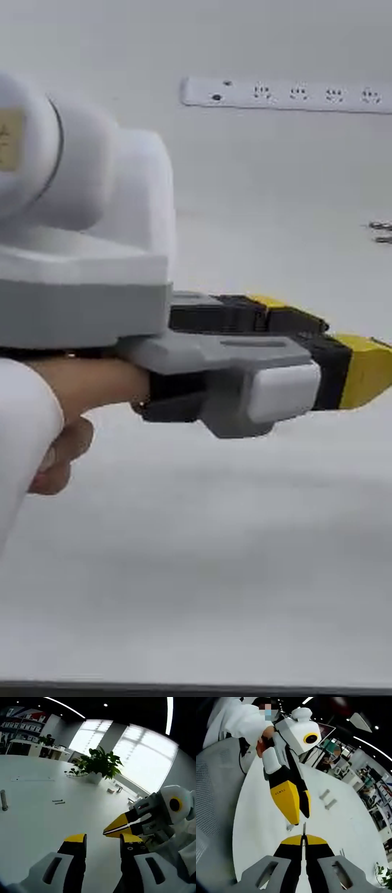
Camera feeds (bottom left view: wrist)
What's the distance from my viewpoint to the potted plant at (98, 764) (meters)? 0.734 m
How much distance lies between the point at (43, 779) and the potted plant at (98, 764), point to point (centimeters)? 47.8 cm
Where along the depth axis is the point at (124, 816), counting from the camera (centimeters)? 14.4 cm
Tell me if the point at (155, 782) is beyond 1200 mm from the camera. Yes
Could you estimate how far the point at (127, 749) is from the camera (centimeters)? 222.6 cm
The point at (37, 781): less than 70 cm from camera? Yes
